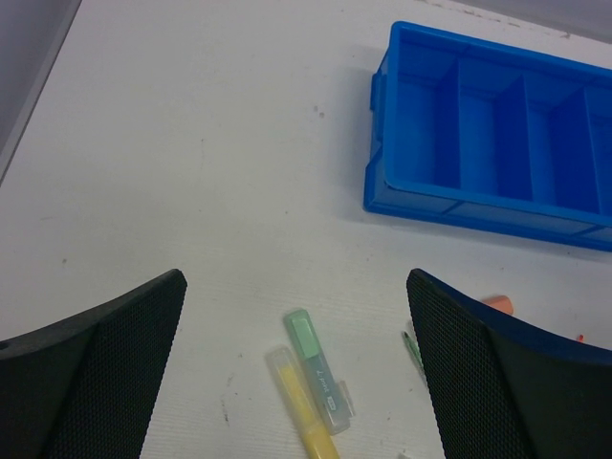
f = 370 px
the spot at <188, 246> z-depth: 0.376 metres
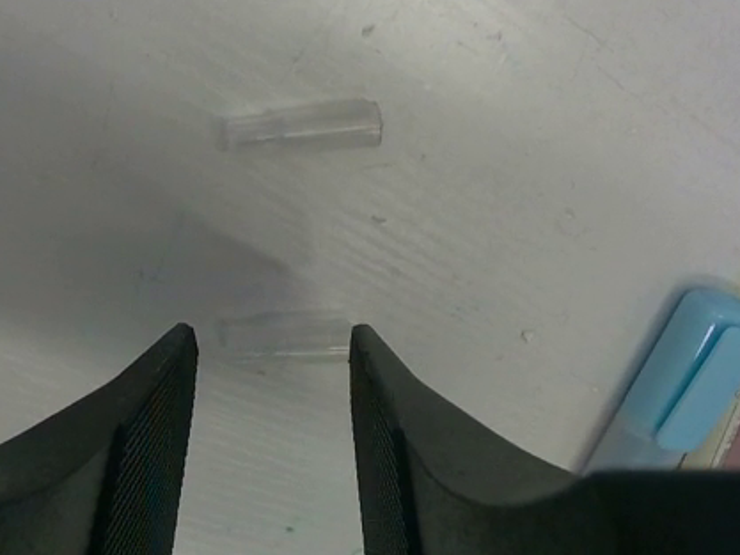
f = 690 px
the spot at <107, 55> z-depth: 0.136 metres
